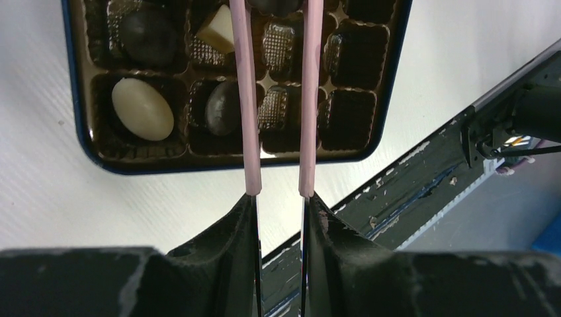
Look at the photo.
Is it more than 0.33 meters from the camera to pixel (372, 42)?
no

